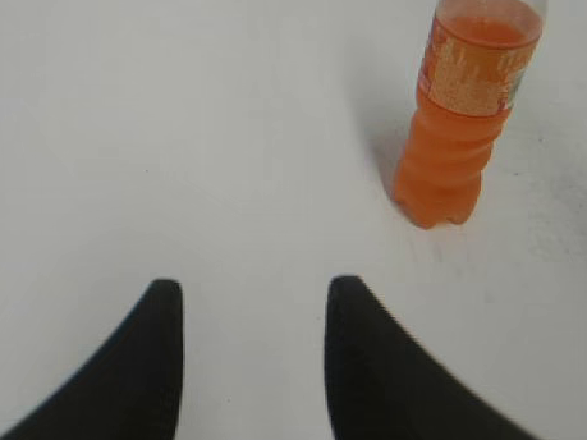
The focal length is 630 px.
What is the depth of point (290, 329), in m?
0.399
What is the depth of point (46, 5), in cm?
68.6
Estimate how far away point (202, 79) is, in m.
0.588
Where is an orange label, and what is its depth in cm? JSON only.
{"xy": [467, 77], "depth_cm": 37.2}
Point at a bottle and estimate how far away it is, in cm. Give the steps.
Pixel: (490, 12)
Opposite edges: (427, 48), (522, 73)
Apparent size = sqrt((522 - 427)^2 + (73 - 48)^2) = 98 px
Physical size: about 5.6 cm
Depth = focal length * physical size / apparent size = 630 * 5.6 / 98 = 36.0 cm
